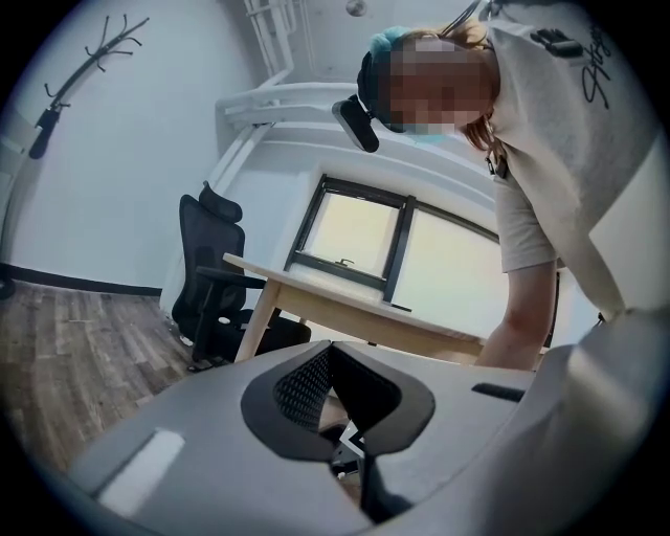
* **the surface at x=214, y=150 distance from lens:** 4.0 ft
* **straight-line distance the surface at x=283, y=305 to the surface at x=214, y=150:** 6.2 ft
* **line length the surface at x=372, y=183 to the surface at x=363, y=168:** 0.7 ft
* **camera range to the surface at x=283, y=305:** 1.2 ft
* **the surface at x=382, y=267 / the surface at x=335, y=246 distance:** 1.5 ft
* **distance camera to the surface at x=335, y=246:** 4.8 ft
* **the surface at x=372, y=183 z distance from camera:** 4.7 ft
